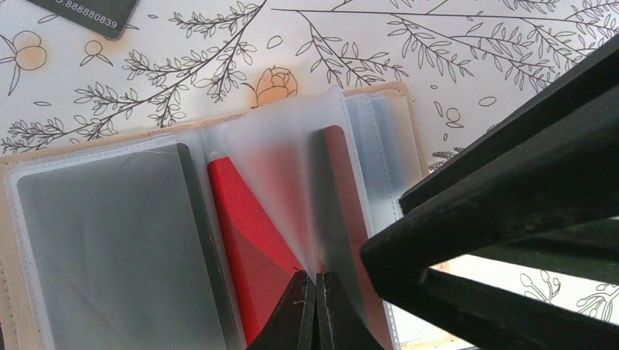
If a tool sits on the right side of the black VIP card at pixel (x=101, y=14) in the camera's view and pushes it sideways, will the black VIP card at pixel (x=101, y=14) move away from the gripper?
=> Yes.
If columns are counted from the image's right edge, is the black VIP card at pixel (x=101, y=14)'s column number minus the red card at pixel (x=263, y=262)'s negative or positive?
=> Positive.
